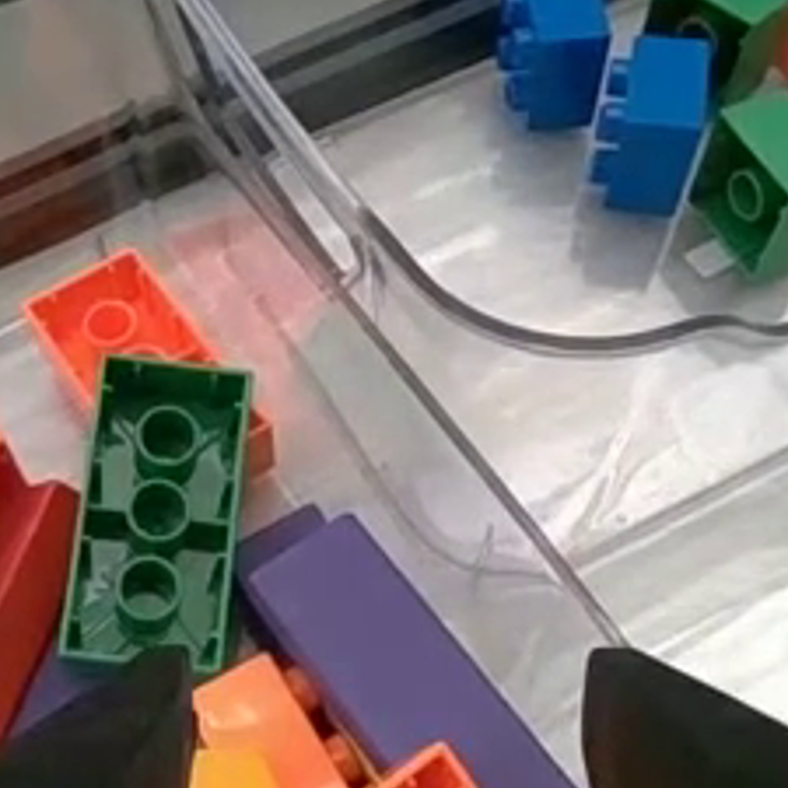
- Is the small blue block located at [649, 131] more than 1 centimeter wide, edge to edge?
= yes
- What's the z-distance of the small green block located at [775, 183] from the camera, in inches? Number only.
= 10.7
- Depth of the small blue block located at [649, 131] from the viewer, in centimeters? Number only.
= 28.1
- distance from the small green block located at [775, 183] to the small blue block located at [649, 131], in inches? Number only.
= 1.3
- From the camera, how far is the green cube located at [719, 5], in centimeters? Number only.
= 30.0
